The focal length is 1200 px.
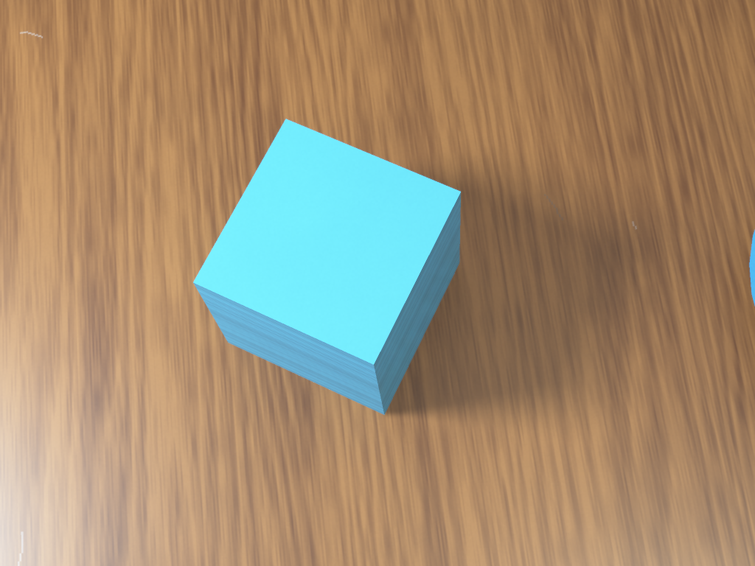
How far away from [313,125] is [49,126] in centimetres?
8.2

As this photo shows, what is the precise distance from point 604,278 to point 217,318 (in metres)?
0.11

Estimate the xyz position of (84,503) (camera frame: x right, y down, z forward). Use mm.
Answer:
(-81, 61, 331)

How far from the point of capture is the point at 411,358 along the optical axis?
338 mm

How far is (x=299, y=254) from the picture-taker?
29.9cm

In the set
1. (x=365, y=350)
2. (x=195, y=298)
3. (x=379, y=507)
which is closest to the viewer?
(x=365, y=350)

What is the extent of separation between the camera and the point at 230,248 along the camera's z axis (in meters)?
0.30

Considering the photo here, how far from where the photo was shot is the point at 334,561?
1.055 ft

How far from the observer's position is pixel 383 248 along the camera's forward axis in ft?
0.98

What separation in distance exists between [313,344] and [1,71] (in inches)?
6.13

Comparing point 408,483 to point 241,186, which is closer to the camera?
point 408,483

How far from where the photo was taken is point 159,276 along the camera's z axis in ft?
1.16

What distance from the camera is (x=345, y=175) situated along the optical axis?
1.002 feet

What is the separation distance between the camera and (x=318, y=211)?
30.3 cm

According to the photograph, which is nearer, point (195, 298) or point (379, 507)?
point (379, 507)

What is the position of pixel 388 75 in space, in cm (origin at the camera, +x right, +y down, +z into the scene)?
(0.3, -6.4, 37.2)

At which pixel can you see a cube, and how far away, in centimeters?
[333,264], 29.7 centimeters
